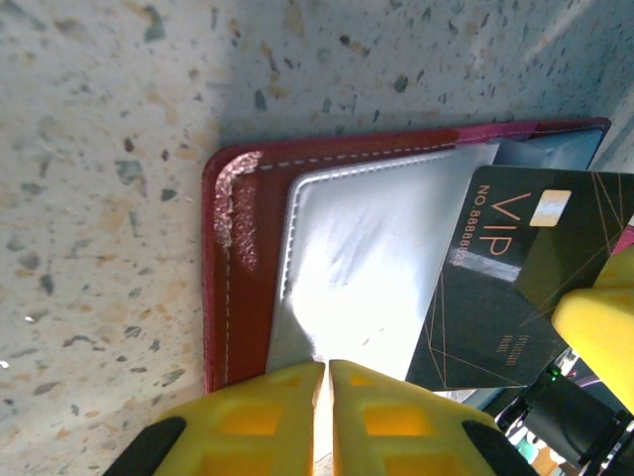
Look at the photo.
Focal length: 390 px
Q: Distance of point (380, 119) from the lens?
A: It's 3 in away.
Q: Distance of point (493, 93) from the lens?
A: It's 4 in away.
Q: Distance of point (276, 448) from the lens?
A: It's 2 in away.
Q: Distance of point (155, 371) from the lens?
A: It's 3 in away.
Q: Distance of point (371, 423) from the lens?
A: It's 3 in away.
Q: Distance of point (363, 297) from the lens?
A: It's 4 in away.
